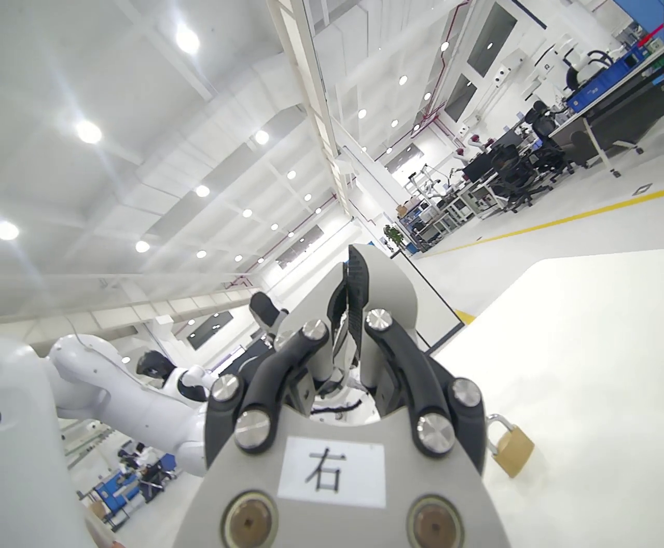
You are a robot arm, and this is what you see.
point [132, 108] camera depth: 2778 mm
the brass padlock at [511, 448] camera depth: 257 mm
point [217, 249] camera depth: 6135 mm
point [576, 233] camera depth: 2111 mm
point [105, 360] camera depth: 416 mm
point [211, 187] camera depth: 4740 mm
